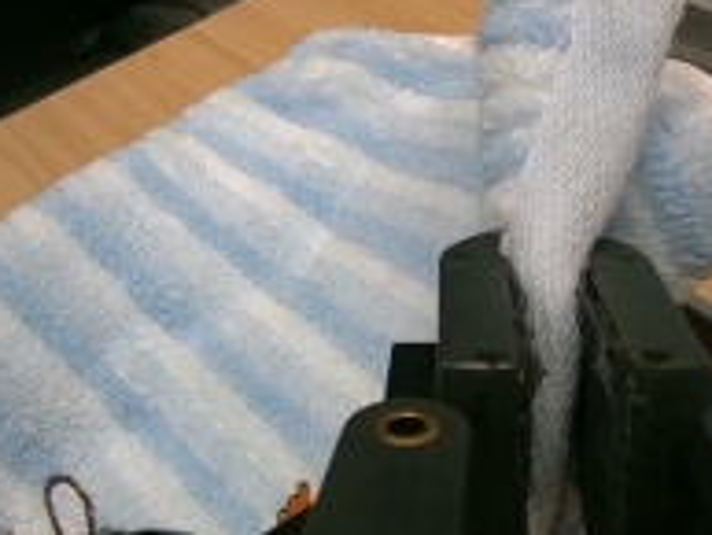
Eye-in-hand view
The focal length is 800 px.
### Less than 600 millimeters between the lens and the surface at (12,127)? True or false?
true

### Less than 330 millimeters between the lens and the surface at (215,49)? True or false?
false

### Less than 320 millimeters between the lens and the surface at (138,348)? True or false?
true

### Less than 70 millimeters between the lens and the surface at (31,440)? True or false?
false

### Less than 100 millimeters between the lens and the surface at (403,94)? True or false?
false

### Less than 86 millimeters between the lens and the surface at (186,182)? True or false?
false

